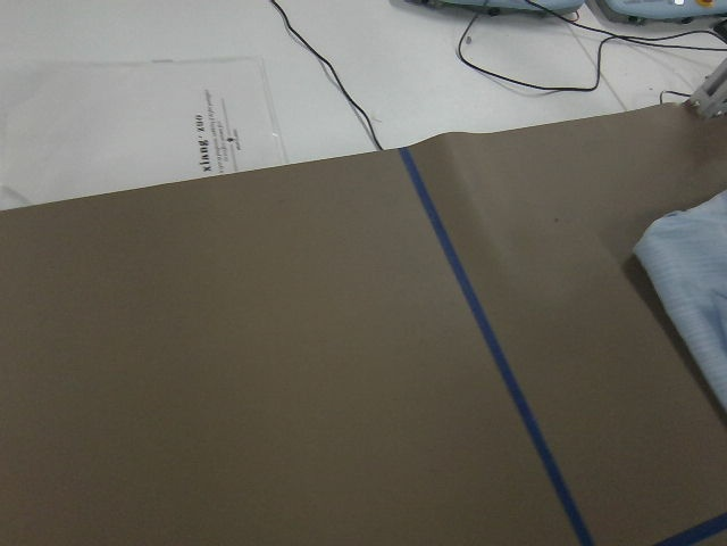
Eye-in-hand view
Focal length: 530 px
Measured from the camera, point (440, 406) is 414 millimetres away.
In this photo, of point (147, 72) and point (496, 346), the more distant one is point (147, 72).
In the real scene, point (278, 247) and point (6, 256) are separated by 215 millimetres, point to point.
